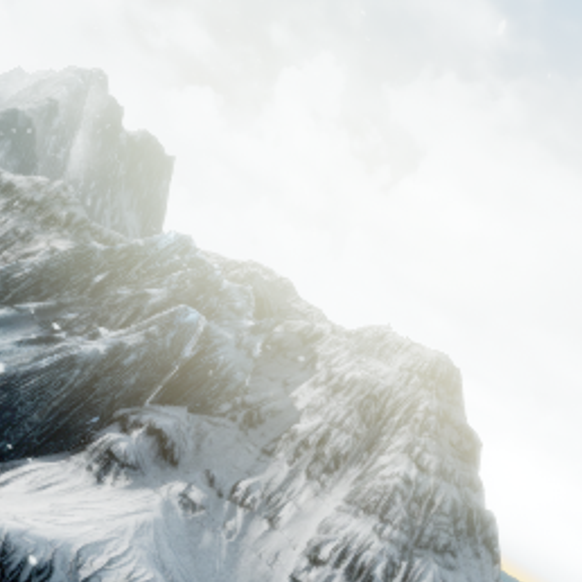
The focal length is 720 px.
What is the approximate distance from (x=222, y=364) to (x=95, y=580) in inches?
234

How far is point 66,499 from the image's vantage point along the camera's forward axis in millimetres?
11074

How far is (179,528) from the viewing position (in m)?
11.4

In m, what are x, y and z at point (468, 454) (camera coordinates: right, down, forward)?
(3.60, 3.19, 14.31)

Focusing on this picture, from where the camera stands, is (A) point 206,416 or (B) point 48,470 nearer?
(B) point 48,470

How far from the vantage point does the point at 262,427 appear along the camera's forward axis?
14.2 meters

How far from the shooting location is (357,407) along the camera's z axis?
14226 millimetres

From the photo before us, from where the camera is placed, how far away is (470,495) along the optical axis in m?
13.8

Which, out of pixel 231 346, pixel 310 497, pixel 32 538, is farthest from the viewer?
pixel 231 346

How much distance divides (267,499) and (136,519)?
255 cm

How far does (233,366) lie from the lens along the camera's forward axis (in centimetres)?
1509

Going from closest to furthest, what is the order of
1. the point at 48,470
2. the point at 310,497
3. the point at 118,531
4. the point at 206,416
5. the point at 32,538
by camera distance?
the point at 32,538
the point at 118,531
the point at 48,470
the point at 310,497
the point at 206,416

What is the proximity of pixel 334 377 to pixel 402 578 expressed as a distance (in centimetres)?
489

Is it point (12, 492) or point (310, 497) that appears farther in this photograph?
point (310, 497)

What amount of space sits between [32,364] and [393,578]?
269 inches

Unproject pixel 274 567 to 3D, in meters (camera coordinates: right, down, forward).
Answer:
(-0.12, 4.11, 11.60)

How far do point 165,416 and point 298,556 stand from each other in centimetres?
335

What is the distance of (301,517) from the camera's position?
12.5 metres

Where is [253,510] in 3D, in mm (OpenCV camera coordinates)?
(-469, 3521, 12482)

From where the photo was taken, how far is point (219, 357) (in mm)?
14908

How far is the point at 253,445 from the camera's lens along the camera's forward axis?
13757 mm

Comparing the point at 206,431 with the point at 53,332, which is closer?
the point at 206,431

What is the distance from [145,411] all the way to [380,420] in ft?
14.1
